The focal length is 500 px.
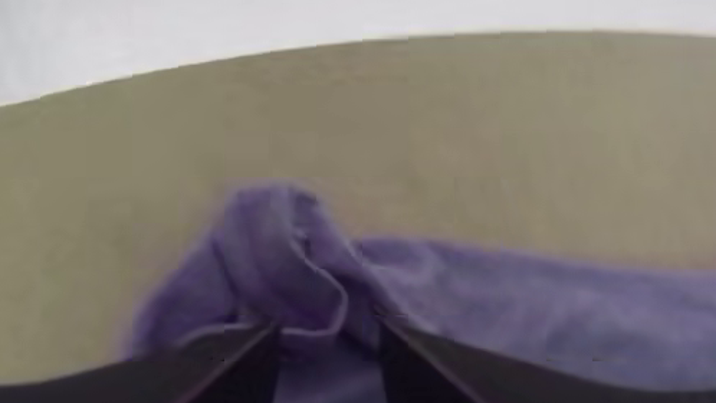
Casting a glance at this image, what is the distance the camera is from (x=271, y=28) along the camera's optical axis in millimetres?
284

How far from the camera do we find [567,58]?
0.989ft

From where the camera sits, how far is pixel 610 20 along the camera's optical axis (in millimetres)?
415

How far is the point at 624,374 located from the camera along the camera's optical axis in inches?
7.46

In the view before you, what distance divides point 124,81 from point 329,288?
5.45 inches

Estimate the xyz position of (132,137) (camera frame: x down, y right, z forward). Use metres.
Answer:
(-0.028, -0.096, 0.197)

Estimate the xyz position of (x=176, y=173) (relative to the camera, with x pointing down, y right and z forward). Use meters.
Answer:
(-0.012, -0.075, 0.194)

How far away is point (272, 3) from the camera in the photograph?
10.59 inches

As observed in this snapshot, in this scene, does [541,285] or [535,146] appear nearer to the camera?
[541,285]

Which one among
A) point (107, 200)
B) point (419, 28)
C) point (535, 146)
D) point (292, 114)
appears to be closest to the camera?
point (107, 200)

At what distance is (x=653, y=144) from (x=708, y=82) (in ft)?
0.521

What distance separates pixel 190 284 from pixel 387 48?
0.540 feet

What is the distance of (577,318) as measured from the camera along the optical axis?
0.628 feet

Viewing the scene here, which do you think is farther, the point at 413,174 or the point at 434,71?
the point at 434,71

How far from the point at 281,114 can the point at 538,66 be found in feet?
0.549

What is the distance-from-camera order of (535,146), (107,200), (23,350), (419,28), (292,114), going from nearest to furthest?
(23,350)
(107,200)
(292,114)
(535,146)
(419,28)

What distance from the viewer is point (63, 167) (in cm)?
18.2

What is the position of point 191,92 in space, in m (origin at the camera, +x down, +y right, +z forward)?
(-0.050, -0.076, 0.215)

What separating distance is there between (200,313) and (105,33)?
0.549 feet

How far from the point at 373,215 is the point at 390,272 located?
3.2cm

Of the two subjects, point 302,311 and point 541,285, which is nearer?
point 302,311

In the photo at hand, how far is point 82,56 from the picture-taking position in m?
0.235

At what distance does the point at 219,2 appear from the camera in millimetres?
251
